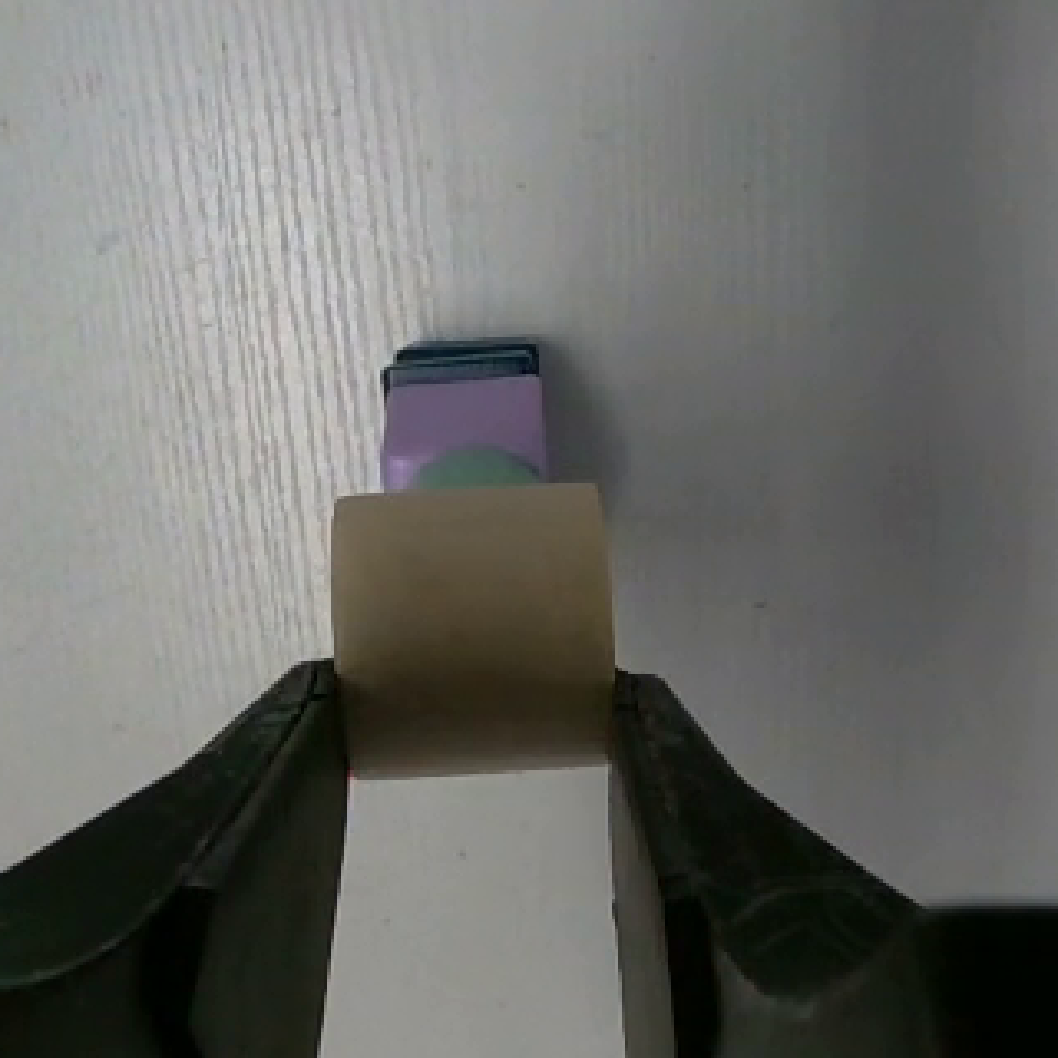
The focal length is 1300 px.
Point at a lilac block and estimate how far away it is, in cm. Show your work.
Pixel: (497, 411)
Endpoints: (385, 439), (543, 425)
Apparent size = sqrt((543 - 385)^2 + (439 - 425)^2) = 159 px
Actual size ≈ 3.0 cm
Distance = focal length * actual size / apparent size = 1300 * 3.0 / 159 = 24.5 cm
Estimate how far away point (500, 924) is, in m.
0.33
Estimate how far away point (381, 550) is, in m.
0.14
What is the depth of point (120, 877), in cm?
8.6
